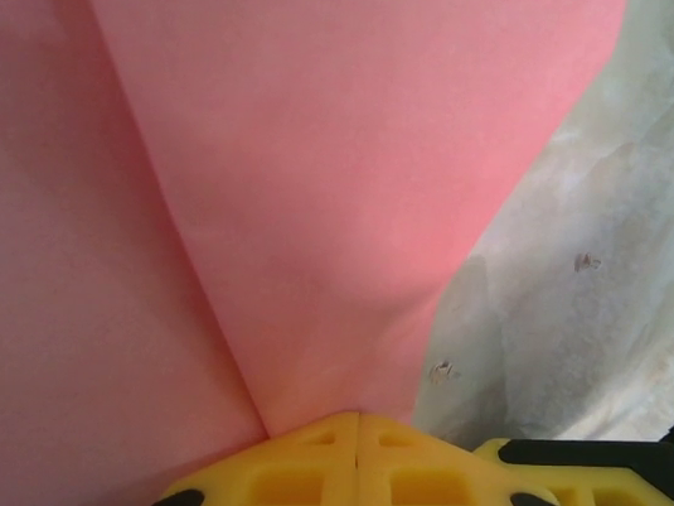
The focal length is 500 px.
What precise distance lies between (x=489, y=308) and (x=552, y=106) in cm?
4.3

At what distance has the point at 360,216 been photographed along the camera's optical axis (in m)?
0.074

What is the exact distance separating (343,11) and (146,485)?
7.0 cm

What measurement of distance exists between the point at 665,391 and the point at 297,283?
24.0 cm

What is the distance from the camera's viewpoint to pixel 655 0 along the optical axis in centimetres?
10.1

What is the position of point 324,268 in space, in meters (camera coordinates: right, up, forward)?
(-0.002, -0.002, 0.074)

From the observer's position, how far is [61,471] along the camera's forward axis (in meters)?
0.063

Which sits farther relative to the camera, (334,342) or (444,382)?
(444,382)

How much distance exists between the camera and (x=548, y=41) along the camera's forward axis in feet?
0.278

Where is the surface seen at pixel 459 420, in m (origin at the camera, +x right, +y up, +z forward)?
(0.030, -0.041, 0.119)

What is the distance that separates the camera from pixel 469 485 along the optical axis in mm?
66

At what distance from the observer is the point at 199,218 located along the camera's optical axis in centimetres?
6.0

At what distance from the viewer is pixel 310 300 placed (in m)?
0.075

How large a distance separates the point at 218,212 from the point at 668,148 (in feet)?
0.424

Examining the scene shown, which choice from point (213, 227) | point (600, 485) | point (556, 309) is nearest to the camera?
point (213, 227)

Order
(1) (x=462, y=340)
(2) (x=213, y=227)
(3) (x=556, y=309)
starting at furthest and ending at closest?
(3) (x=556, y=309), (1) (x=462, y=340), (2) (x=213, y=227)

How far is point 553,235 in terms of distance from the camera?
0.368 ft

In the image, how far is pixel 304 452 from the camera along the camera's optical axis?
0.075 metres

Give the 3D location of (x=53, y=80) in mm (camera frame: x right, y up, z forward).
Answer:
(-26, 16, 47)

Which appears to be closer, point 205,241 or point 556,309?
point 205,241

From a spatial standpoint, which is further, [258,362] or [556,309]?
[556,309]

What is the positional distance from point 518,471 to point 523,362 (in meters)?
0.044

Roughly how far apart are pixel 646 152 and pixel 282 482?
11.9 cm
